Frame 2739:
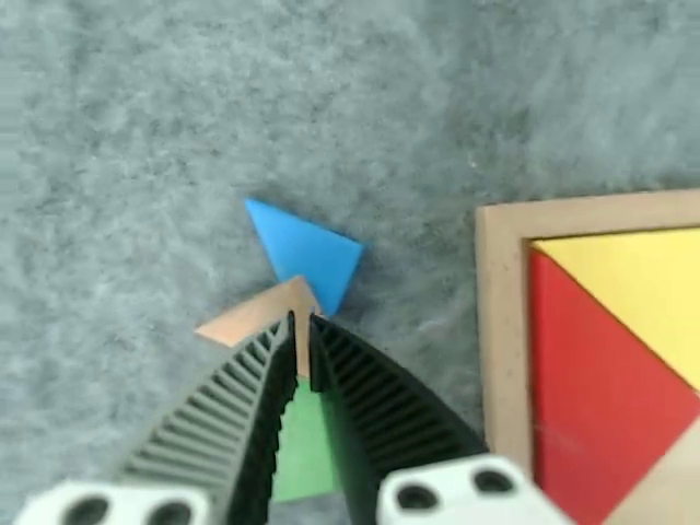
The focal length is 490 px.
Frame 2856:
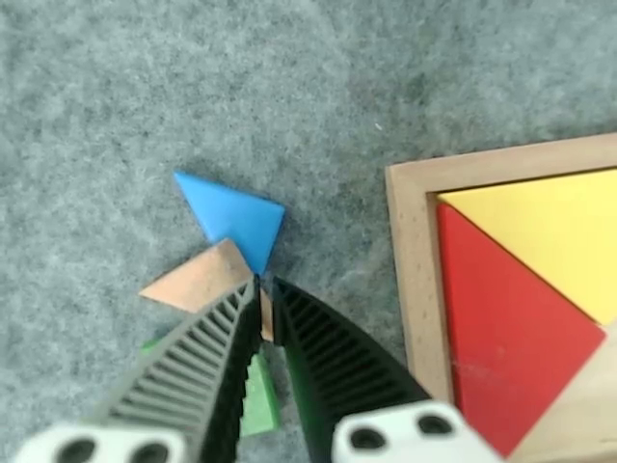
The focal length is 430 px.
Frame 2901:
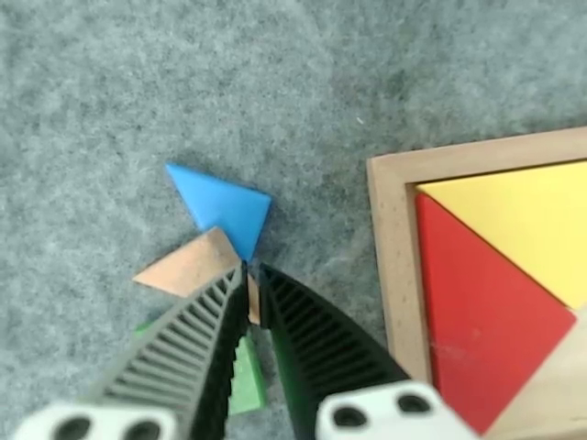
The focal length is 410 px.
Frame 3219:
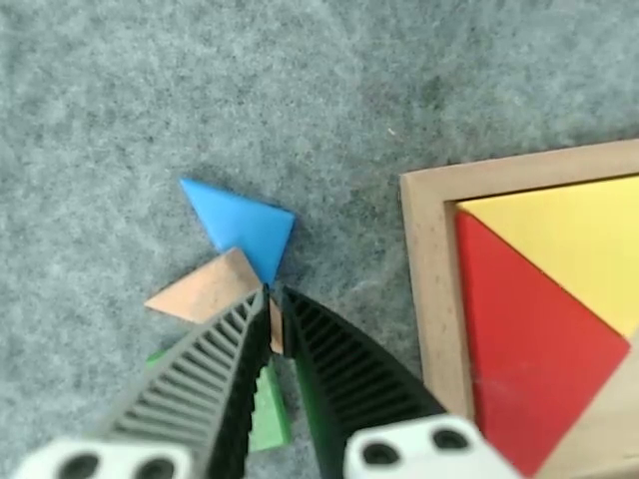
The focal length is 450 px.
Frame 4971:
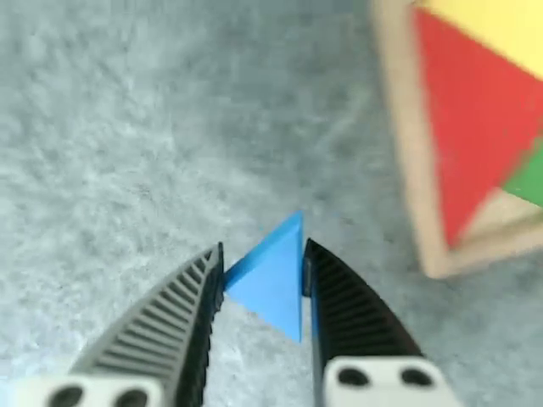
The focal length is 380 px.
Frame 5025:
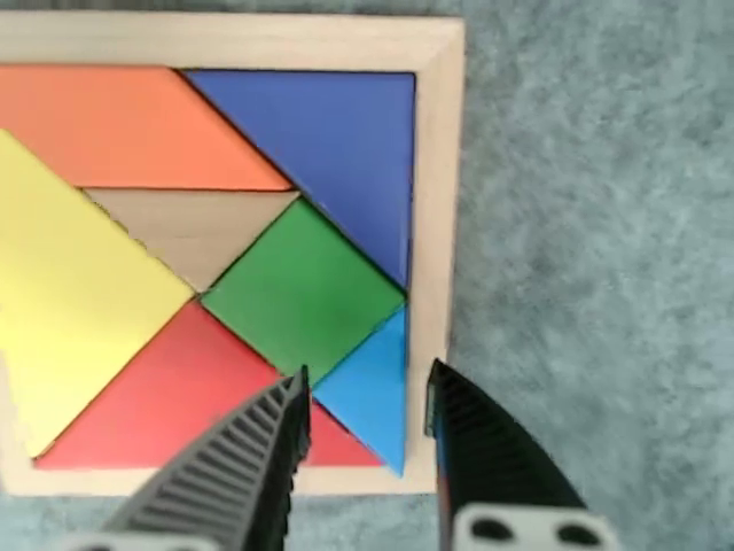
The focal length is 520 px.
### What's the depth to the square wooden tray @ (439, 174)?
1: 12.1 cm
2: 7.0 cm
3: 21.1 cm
1: 12.1 cm

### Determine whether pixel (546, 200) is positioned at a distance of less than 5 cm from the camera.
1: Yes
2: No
2: No

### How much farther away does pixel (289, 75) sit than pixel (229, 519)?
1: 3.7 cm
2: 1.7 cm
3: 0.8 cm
1: 3.7 cm

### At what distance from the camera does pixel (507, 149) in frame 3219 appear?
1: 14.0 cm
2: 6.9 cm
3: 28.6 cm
1: 14.0 cm

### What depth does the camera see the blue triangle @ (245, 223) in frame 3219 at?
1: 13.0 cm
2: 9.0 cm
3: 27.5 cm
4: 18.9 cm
1: 13.0 cm

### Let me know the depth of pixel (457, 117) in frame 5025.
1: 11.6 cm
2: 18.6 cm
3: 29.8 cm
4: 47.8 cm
1: 11.6 cm

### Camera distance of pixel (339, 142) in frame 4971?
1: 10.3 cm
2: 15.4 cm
2: 15.4 cm

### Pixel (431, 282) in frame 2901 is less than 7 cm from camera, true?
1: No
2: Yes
1: No

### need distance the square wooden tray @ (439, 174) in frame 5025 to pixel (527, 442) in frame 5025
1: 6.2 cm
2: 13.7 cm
1: 6.2 cm

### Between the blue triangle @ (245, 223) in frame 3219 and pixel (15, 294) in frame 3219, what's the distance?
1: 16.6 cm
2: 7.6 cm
2: 7.6 cm

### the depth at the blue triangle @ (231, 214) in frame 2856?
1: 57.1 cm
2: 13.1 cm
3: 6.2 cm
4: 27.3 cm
2: 13.1 cm

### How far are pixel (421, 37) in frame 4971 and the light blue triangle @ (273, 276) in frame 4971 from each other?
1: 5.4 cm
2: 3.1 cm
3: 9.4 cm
3: 9.4 cm

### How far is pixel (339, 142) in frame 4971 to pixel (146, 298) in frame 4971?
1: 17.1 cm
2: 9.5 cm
2: 9.5 cm

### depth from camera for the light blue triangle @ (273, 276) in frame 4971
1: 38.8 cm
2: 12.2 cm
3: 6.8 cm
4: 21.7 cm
2: 12.2 cm

